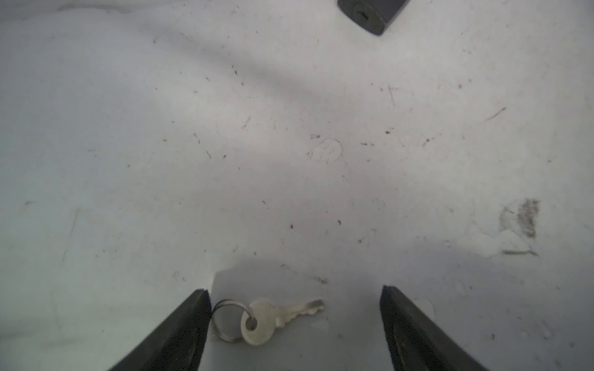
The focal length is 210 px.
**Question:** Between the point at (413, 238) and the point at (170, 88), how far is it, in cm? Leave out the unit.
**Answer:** 15.2

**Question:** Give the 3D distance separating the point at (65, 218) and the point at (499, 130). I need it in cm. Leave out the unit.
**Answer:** 23.4

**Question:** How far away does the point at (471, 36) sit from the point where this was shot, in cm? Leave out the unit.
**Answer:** 11.8

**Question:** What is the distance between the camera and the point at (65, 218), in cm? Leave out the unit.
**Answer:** 11.1

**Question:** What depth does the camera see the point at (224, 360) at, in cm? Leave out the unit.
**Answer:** 9.9

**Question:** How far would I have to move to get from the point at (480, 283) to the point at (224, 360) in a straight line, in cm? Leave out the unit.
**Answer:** 12.6

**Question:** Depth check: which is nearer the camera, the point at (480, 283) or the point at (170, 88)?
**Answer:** point at (480, 283)

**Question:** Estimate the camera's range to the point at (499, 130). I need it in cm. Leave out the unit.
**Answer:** 10.9

